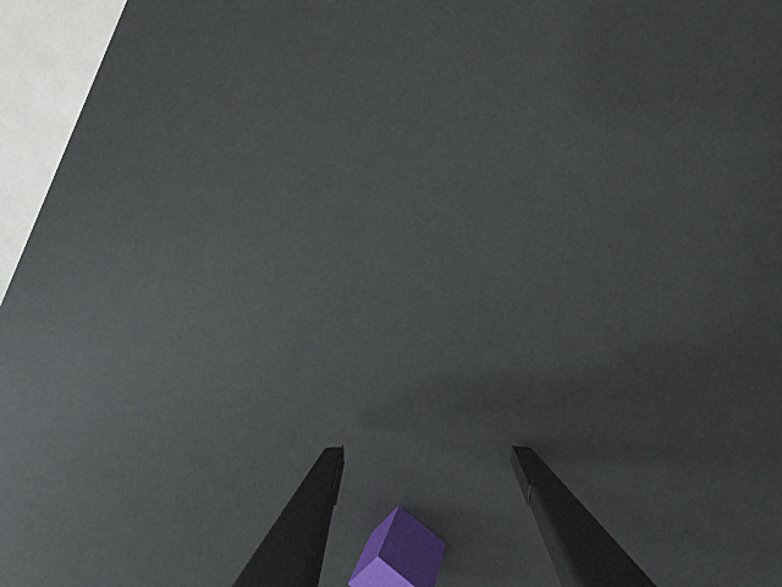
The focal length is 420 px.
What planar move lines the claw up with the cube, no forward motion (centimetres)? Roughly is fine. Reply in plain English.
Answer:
1 centimeter to the left and 5 centimeters down in the gripper's frame.
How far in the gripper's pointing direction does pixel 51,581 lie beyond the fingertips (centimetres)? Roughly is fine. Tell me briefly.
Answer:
About 14 centimeters, forward only.
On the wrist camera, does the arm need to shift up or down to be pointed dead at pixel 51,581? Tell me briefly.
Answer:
Down, in the image.
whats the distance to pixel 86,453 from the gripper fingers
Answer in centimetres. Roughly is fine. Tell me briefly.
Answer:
Close to 25 centimeters.
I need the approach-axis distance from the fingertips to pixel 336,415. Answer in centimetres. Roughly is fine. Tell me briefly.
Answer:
Roughly 3 centimeters.
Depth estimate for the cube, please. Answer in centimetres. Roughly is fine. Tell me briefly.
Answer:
About 18 centimeters.
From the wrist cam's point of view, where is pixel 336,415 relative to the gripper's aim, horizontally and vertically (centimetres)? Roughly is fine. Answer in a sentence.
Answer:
You'd go 4 centimeters to the left and 0 centimeters up.
